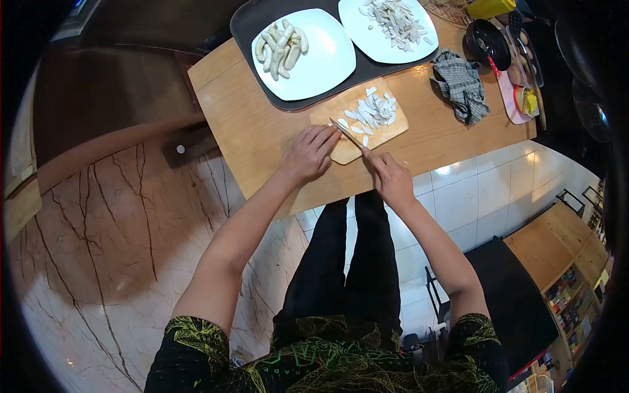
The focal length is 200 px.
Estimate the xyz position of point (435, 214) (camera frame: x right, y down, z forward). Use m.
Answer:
(0.828, 0.056, 1.161)

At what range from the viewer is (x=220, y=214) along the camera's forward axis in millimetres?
650

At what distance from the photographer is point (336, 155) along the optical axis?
1.539 ft

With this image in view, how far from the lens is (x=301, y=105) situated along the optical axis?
1.368ft

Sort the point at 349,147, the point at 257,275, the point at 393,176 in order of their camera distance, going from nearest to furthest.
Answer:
the point at 393,176, the point at 349,147, the point at 257,275

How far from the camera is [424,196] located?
45.68 inches

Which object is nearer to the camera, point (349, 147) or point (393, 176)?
point (393, 176)

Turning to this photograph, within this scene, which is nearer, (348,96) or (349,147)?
(348,96)

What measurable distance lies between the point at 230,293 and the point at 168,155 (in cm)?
46.2

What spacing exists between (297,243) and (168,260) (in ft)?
2.78

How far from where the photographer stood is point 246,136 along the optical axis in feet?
1.59

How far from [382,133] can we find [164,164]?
591 millimetres

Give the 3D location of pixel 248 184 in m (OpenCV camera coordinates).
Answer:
(-0.178, -0.061, 0.547)

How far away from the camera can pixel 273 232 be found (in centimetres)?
99.0

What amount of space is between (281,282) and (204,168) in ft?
1.95

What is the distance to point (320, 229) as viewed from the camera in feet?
2.57

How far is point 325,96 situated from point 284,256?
799 millimetres

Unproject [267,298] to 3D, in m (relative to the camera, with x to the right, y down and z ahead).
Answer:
(-0.177, 0.373, 0.735)

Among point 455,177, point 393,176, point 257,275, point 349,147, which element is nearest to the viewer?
point 393,176

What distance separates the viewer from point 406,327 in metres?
1.73

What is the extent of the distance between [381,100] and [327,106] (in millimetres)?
123

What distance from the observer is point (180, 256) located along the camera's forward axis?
17.59 inches

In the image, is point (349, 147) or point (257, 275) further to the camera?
point (257, 275)
